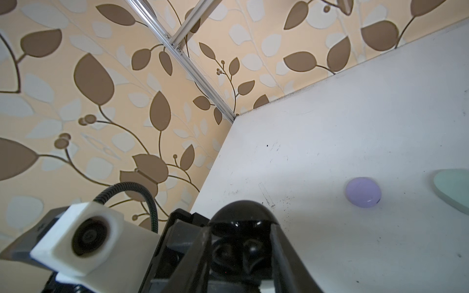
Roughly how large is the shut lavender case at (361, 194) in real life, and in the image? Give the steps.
Physical size ≈ 5.4 cm
Edges: (358, 206), (368, 177)
Size in the image = √((368 − 358)² + (206 − 177)²) = 31 px
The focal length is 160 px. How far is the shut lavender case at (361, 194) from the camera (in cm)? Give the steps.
Depth = focal length × physical size / size in the image = 160 × 5.4 / 31 = 27.9 cm
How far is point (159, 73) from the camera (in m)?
0.682
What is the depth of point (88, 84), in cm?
50.9
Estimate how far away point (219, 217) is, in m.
0.103
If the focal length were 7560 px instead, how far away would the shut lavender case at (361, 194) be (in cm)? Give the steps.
Depth = focal length × physical size / size in the image = 7560 × 5.4 / 31 = 1316.9 cm
